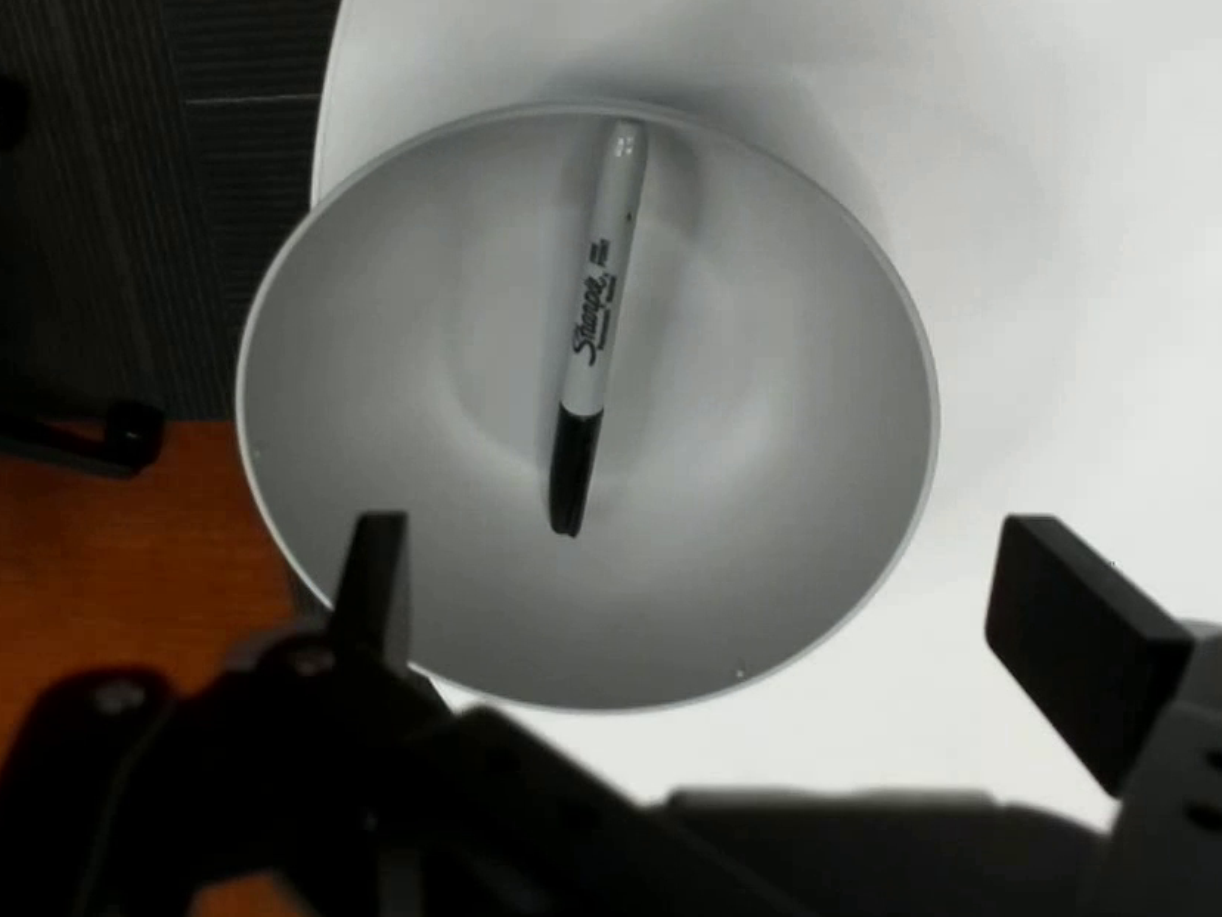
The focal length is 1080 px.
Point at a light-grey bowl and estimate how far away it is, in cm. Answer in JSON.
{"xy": [766, 488], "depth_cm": 32.9}
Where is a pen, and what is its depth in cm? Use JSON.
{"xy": [598, 318], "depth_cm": 29.7}
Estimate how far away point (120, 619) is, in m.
1.328
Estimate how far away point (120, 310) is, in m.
1.129
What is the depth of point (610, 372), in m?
0.334
